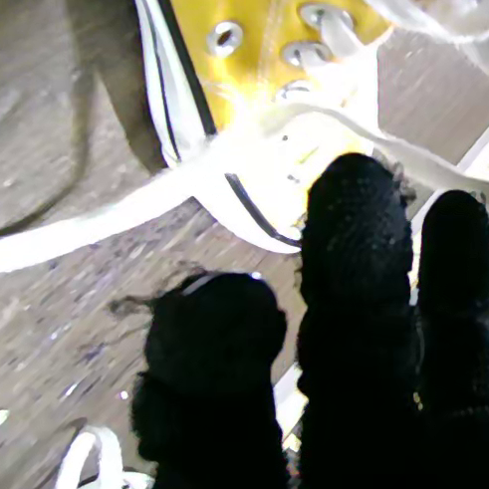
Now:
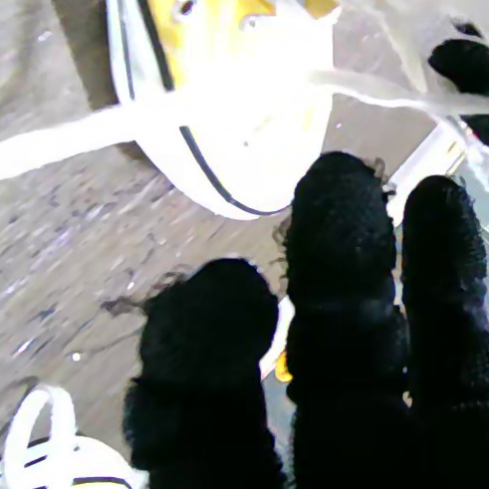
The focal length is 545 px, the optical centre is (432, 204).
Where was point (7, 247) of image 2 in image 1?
[48, 294]
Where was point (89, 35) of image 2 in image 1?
[123, 71]
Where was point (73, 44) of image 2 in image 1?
[107, 80]
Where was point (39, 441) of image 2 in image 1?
[88, 480]
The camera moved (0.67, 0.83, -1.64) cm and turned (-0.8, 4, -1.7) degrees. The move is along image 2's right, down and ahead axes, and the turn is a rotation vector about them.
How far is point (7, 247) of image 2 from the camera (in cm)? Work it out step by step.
Same point in image 1: (48, 294)
Lens distortion: small
Corrected for the turn = (48, 294) rotated by (0.8, -4, 1.7) degrees = (-14, 278)
Disparity in y = 278 - 247 = 31 px
Pixels from centre = 278 - 204 = 74 px
Depth = (focal length * move down - pixels from centre * move ahead) / disparity = (545 * 0.83 - 74 * (-1.64)) / 31 = (452.35 - (-121.36)) / 31 = 573.71 / 31 = 18.5 cm
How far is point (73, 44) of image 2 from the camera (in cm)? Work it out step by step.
Same point in image 1: (107, 80)
Lens distortion: small
Corrected for the turn = (107, 80) rotated by (0.8, -4, 1.7) degrees = (56, 55)
Disparity in x = 56 - 73 = -17 px
Pixels from centre = 56 - 432 = -376 px
Depth = (focal length * move right - pixels from centre * move ahead) / disparity = (545 * 0.67 - (-376) * (-1.64)) / (-17) = (365.15 - 616.64) / (-17) = -251.49 / (-17) = 14.8 cm
